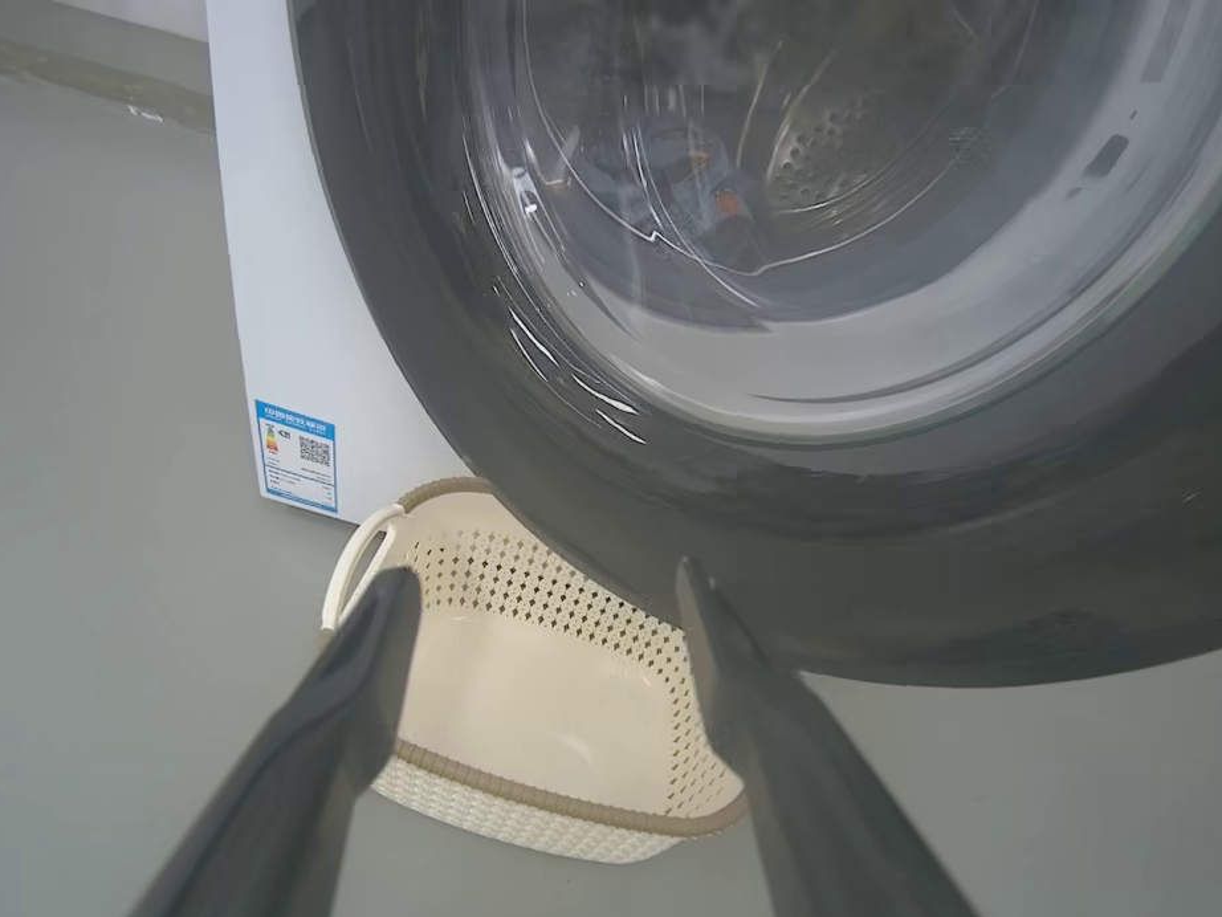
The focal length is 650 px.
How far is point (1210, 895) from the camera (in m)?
0.517
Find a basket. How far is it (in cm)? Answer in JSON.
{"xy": [558, 759], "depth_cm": 48.7}
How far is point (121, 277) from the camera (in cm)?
77.3
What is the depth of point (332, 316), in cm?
43.7
